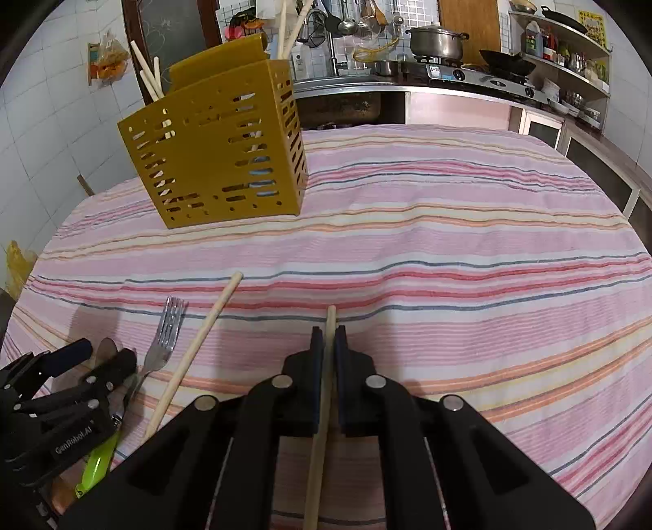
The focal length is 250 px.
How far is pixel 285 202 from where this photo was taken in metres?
0.201

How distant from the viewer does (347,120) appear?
877mm

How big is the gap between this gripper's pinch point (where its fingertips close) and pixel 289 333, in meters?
0.022

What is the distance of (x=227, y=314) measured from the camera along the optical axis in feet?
0.471

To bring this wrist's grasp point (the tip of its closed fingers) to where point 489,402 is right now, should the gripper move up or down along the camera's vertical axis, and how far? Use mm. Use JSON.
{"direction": "down", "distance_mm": 28}

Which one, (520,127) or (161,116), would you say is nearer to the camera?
(161,116)

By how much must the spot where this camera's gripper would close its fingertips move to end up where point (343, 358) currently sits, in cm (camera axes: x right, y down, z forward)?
(0.5, -0.2, -3.8)

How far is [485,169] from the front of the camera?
0.219 m

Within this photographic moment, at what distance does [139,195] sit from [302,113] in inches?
29.87

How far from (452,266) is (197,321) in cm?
16.6

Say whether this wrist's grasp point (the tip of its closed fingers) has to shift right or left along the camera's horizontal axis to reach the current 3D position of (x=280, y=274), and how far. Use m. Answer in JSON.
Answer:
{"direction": "left", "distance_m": 0.031}

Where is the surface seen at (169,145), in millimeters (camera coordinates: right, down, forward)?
(-129, -99, 158)

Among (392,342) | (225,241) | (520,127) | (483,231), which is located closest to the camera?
(392,342)

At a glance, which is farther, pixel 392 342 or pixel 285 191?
pixel 285 191

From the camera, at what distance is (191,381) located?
11.6 centimetres

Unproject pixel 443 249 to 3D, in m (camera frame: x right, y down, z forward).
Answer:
(0.078, -0.012, 0.154)

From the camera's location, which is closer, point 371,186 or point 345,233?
point 345,233

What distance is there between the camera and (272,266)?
0.165m

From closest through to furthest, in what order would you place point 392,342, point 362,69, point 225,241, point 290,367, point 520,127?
1. point 290,367
2. point 392,342
3. point 225,241
4. point 520,127
5. point 362,69

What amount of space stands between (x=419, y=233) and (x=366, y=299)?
6.6 centimetres

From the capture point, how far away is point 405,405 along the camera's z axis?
63mm

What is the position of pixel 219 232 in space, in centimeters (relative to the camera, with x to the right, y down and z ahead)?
(-9.3, -3.1, 20.3)

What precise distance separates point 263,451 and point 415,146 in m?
0.306

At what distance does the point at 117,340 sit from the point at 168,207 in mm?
134

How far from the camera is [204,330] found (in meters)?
0.137

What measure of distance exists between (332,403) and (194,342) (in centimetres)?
8.9

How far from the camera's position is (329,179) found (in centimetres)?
23.5
